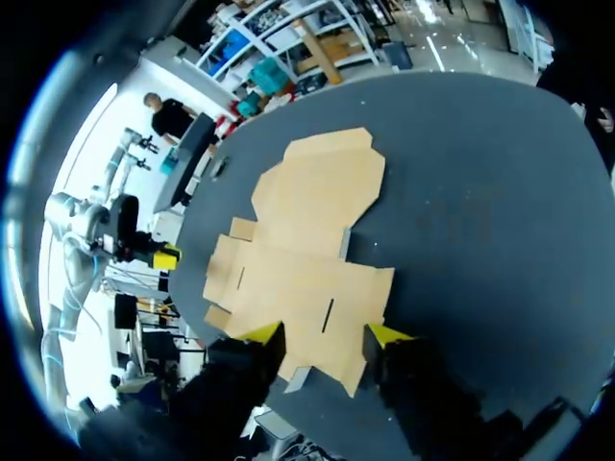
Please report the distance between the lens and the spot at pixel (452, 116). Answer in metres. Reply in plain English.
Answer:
Maybe 0.213 meters.
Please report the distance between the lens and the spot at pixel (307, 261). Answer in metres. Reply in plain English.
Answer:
Maybe 0.275 meters.
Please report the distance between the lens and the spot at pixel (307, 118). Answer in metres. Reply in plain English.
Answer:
Maybe 0.401 meters.
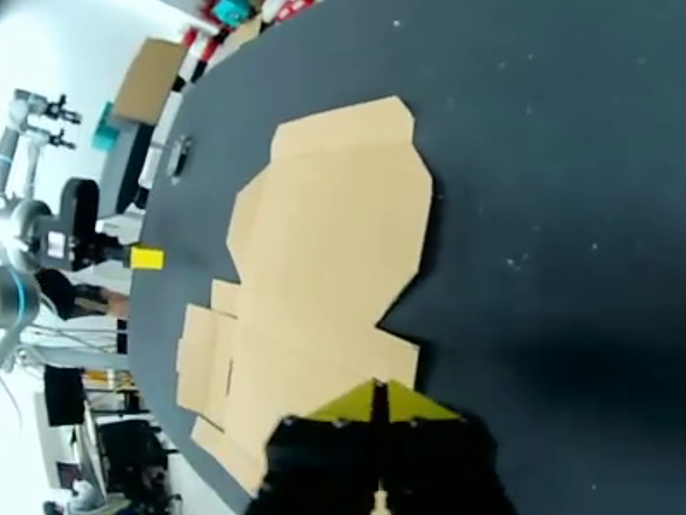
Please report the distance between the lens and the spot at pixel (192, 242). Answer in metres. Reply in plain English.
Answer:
Maybe 0.517 meters.
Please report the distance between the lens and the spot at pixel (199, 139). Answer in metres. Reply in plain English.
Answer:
Maybe 0.597 meters.
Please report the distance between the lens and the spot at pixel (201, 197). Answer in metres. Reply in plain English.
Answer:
Maybe 0.525 meters.
